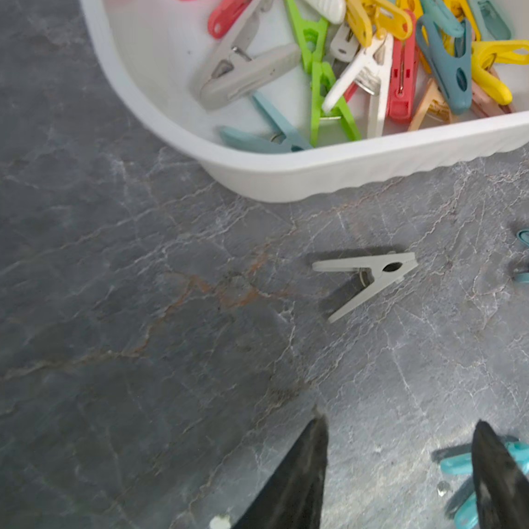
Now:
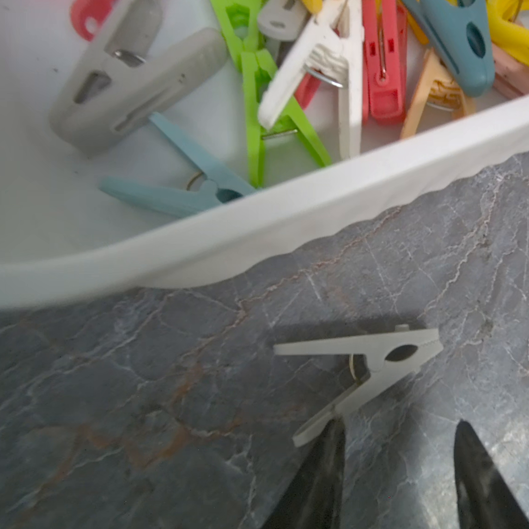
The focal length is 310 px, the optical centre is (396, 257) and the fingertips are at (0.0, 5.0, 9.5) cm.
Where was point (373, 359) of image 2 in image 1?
[375, 270]
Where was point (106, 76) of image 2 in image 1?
[230, 64]
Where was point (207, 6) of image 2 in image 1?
[289, 25]
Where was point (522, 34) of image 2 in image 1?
[491, 79]
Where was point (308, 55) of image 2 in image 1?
[358, 72]
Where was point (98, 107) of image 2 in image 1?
[224, 82]
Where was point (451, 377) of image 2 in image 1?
[422, 291]
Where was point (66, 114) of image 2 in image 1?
[204, 83]
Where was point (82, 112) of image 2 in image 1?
[215, 83]
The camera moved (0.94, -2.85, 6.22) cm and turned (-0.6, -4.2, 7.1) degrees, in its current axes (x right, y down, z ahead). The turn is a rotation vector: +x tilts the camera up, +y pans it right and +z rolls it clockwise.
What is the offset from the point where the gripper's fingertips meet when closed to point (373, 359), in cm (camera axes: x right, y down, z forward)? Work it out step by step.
Same point in image 1: (375, 270)
Lens distortion: small
Without the rotation = (375, 270) rotated by (0.6, 4.2, -7.1) degrees = (399, 268)
Disparity in y = 268 - 359 = -91 px
Pixels from centre = 268 - 257 = 11 px
Depth = (focal length × move down - pixels from centre × move ahead) / disparity = (310 × (-2.85) - 11 × 6.22) / (-91) = (-883.5 - 68.42) / (-91) = -951.92 / (-91) = 10.5 cm
Right of the camera ≈ -0.8 cm
Down from the camera ≈ 3.2 cm
Offset = (right, down, depth) - fingertips = (-0.8, 3.2, 10.5) - (0.0, 5.0, 9.5) = (-0.8, -1.8, 1.0) cm
Between the fingers? no
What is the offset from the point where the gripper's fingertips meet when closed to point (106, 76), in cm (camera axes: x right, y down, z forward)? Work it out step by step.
Same point in image 1: (230, 64)
Lens distortion: small
Without the rotation = (230, 64) rotated by (0.6, 4.2, -7.1) degrees = (236, 87)
Disparity in x = 236 - 106 = 130 px
Pixels from centre = 236 - 396 = -160 px
Depth = (focal length × move right - pixels from centre × move ahead) / disparity = (310 × 0.94 - (-160) × 6.22) / 130 = (291.4 - (-995.2)) / 130 = 1286.6 / 130 = 9.9 cm
Right of the camera ≈ -9.3 cm
Down from the camera ≈ -5.4 cm
Offset = (right, down, depth) - fingertips = (-9.3, -5.4, 9.9) - (0.0, 5.0, 9.5) = (-9.3, -10.4, 0.4) cm
Between the fingers? no
